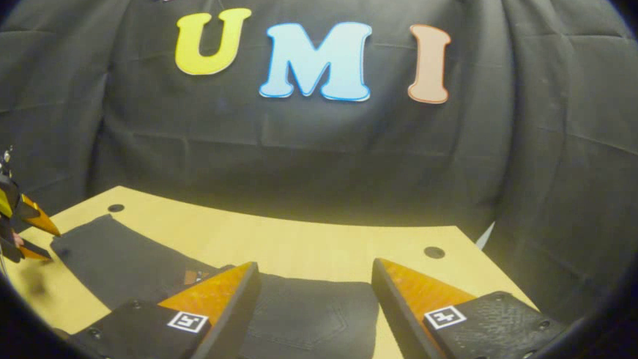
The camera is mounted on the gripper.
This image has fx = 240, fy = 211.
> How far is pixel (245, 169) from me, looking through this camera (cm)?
80.7 cm
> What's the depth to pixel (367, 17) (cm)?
62.3 cm
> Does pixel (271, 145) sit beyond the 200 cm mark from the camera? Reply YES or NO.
NO
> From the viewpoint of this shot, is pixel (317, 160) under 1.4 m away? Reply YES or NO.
YES
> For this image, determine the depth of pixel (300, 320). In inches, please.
10.6 in
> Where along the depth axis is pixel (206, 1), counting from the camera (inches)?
25.5 in
